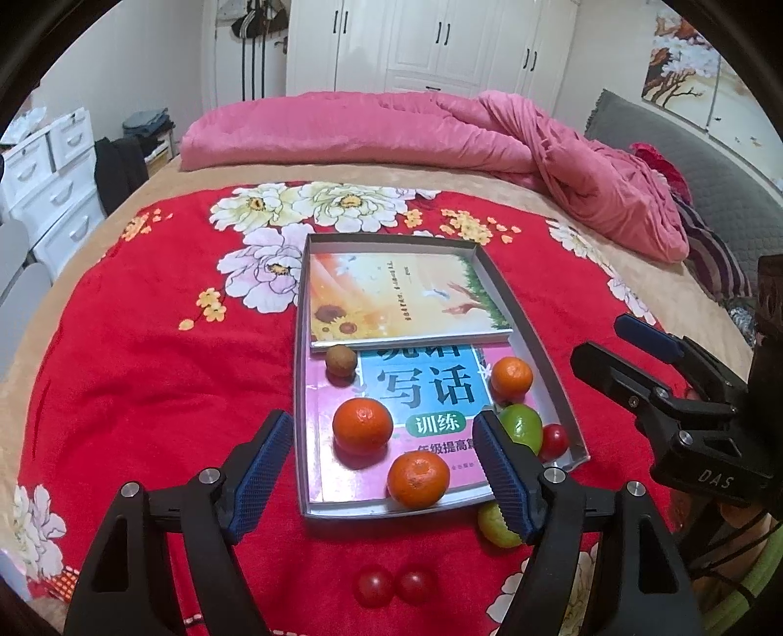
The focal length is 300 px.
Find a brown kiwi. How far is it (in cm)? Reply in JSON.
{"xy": [341, 361], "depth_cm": 23.6}
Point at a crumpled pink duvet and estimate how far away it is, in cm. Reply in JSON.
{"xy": [441, 132], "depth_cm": 60.6}
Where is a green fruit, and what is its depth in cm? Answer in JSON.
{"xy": [521, 424], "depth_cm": 20.2}
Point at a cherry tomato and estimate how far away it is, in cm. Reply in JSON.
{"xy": [554, 439], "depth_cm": 20.4}
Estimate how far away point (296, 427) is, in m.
0.19
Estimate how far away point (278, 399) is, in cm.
22.9
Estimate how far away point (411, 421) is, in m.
0.23
